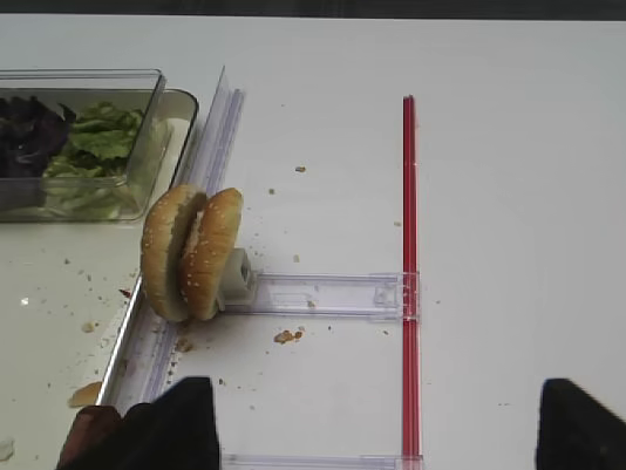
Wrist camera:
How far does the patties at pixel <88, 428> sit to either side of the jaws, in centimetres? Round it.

15 cm left.

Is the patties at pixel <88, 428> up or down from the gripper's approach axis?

Down.

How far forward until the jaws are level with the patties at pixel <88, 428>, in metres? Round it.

0.15 m.

